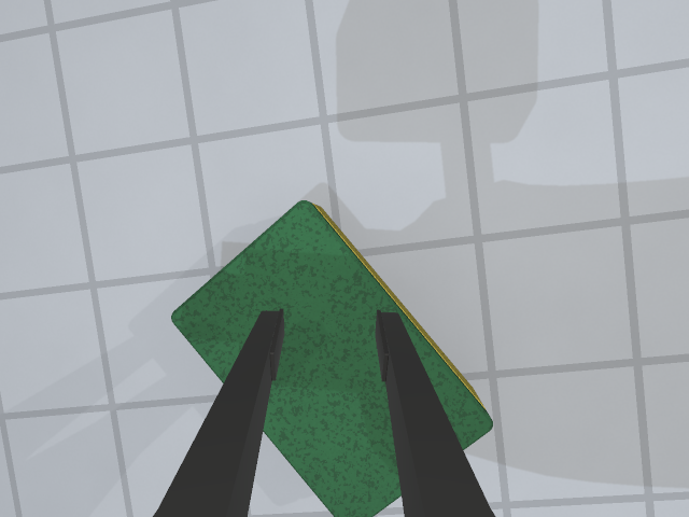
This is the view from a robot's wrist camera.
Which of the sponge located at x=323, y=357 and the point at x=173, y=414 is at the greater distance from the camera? point at x=173, y=414
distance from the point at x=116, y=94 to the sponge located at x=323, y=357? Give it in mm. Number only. 120
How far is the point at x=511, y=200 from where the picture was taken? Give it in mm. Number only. 132
